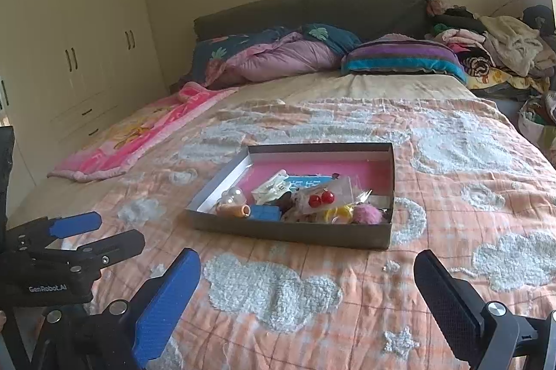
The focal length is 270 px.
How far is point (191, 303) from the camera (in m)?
0.276
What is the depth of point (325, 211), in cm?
34.1
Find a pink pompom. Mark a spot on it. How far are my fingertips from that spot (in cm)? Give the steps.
Where the fingertips would meet: at (309, 251), depth ≈ 12.9 cm
Pink pompom: at (368, 214), depth ≈ 29.9 cm
Ahead = object depth - fingertip depth = 29.9 - 12.9 = 17.0 cm
Right of the fingertips ≈ 6.9 cm
Down from the fingertips ≈ 0.5 cm
Straight-line distance = sqrt(ahead^2 + right^2 + down^2) = sqrt(17.0^2 + 6.9^2 + 0.5^2) = 18.4 cm
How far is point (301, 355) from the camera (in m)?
0.215
